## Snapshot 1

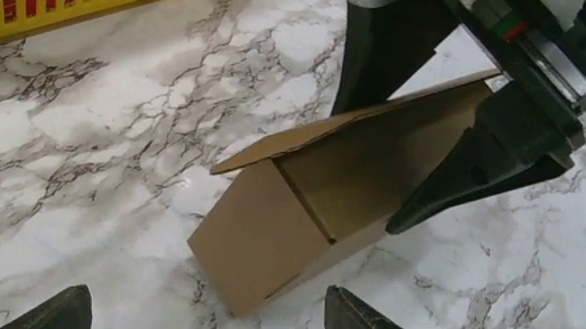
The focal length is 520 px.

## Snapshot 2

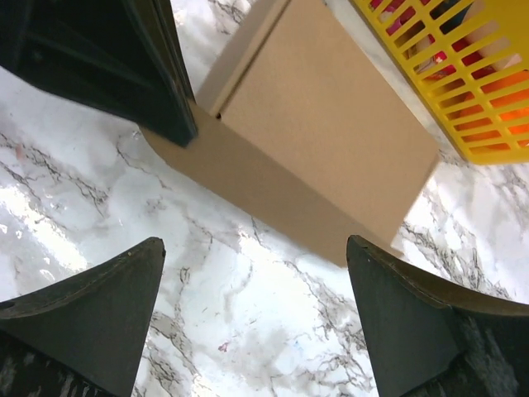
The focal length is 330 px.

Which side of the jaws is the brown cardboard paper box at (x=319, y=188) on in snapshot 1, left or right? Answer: right
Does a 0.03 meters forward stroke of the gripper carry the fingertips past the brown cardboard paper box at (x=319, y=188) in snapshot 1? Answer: no
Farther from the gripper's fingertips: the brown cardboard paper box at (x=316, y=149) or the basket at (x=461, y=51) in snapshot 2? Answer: basket
